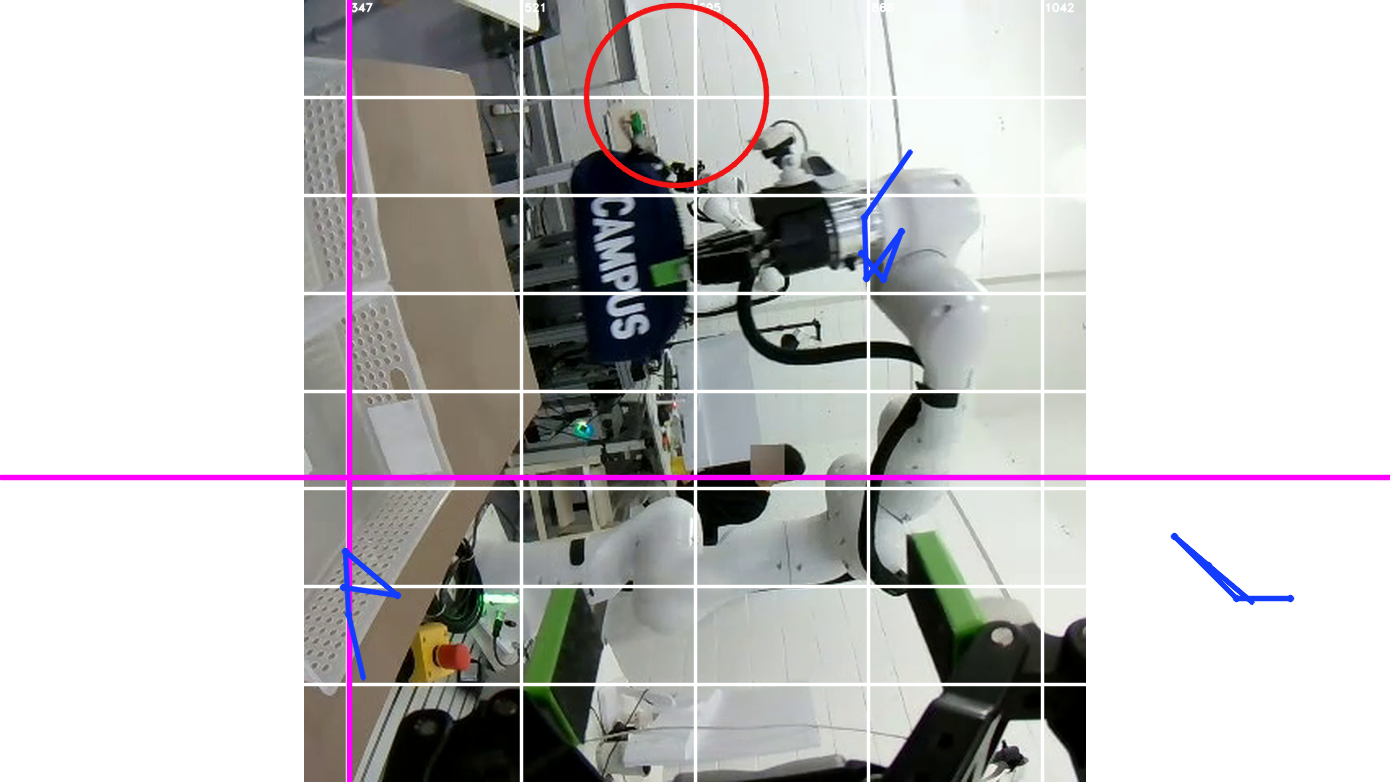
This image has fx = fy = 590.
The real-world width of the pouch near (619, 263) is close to 4.1 inches.
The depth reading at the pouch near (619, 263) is 21.6 inches.
